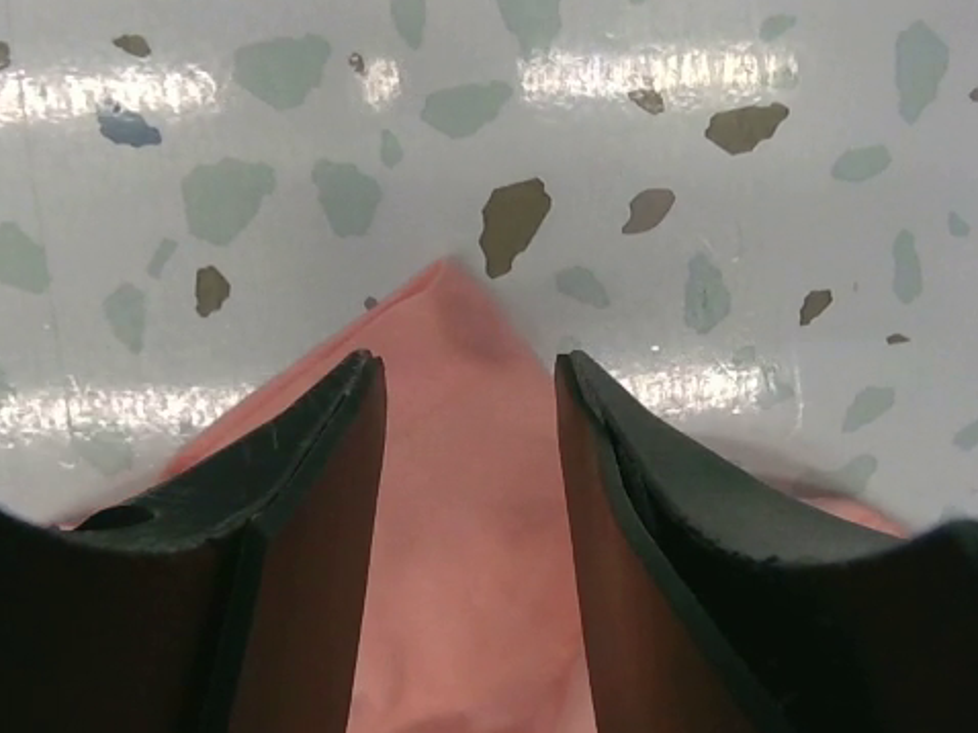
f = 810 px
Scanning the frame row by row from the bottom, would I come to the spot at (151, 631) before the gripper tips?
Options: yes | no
yes
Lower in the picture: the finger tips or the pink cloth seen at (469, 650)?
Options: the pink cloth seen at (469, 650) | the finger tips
the pink cloth seen at (469, 650)
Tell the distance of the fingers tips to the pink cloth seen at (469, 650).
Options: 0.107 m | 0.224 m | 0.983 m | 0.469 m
0.107 m
